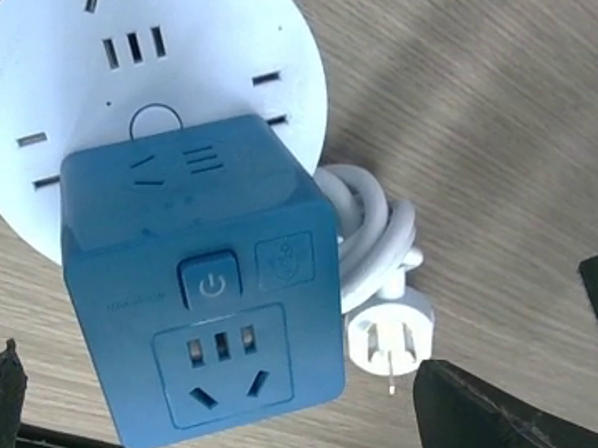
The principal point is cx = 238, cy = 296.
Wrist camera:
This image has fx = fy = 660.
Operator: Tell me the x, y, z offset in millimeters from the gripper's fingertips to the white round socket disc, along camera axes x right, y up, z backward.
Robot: (-42, 79, -18)
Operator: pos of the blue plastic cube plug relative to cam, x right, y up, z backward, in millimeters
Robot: (-8, -3, -146)
